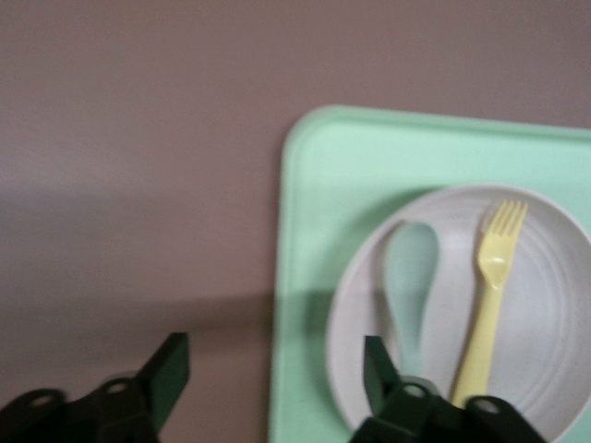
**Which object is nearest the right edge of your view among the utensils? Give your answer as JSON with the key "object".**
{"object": "fork"}

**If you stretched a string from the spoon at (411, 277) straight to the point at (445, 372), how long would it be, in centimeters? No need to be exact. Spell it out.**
eight centimetres

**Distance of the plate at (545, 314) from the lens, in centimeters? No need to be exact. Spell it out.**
twenty-five centimetres

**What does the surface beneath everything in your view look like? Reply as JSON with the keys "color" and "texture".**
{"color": "brown", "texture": "smooth"}

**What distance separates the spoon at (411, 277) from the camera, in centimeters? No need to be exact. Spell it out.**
twenty-four centimetres

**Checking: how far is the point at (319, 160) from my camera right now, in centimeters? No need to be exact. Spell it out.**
twenty-three centimetres

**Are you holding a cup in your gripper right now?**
No, there is no cup in my gripper.

